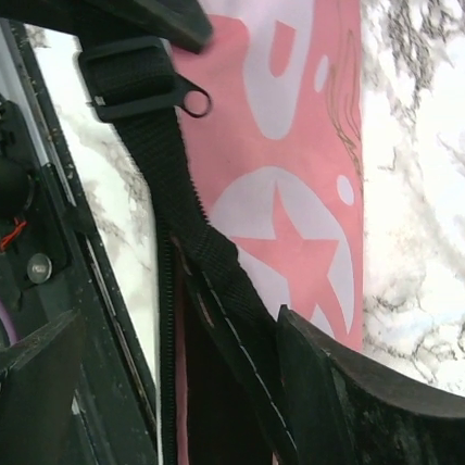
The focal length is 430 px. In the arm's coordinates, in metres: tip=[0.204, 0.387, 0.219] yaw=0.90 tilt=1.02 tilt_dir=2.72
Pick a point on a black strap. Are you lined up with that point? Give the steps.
Black strap: at (127, 71)
Going straight down, the gripper lands at: (179, 319)
Gap right in the image ≈ 0.009 m, ignoring height (the point only appears left of the landing spot because of the viewpoint)
Gap up in the image ≈ 0.061 m
Image right, in the arm's axes = (cos(yaw), sin(yaw)) = (cos(0.90), sin(0.90)) = (0.622, 0.783)
Image up, in the arm's axes = (-sin(yaw), cos(yaw)) = (-0.783, 0.622)
Move = gap right × image right + gap up × image up = 0.009 × (0.622, 0.783) + 0.061 × (-0.783, 0.622) = (-0.042, 0.045) m
New position = tip + move = (0.204, 0.387) + (-0.042, 0.045) = (0.162, 0.432) m
Length of the move = √((-0.042)² + 0.045²) = 0.062 m
Lined up (within 0.02 m)? 0.062 ≥ 0.02, so no
